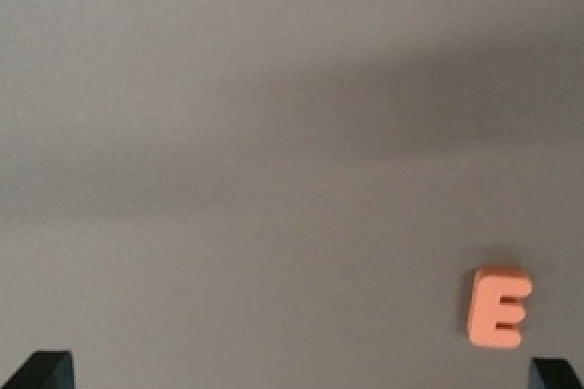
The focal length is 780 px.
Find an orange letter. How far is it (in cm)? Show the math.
Location: (501, 288)
Edge pixels: (470, 303), (525, 312)
Size in pixels = √((525 − 470)² + (312 − 303)²) = 56 px
True size ≈ 2.2 cm
Depth = focal length × true size ÷ size in pixels = 780 × 2.2 ÷ 56 = 30.6 cm
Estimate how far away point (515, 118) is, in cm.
28.1
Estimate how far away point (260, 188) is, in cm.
29.1
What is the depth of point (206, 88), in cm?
27.7
